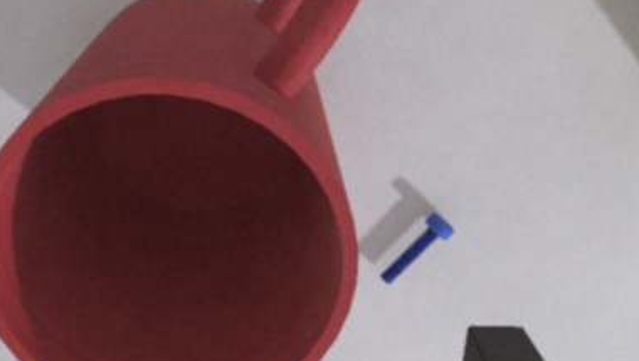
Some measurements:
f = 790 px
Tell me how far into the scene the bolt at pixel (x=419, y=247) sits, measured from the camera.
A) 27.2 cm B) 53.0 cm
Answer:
A
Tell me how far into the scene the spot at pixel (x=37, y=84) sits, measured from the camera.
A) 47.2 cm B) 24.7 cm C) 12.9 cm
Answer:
B
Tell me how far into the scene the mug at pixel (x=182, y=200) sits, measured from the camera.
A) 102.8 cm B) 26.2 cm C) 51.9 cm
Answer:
B
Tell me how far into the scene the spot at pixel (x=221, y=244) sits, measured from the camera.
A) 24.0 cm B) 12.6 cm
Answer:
A
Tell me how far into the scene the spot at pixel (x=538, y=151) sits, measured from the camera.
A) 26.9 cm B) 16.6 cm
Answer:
A
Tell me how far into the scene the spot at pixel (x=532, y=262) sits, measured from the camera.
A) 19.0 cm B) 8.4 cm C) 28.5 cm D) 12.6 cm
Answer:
C
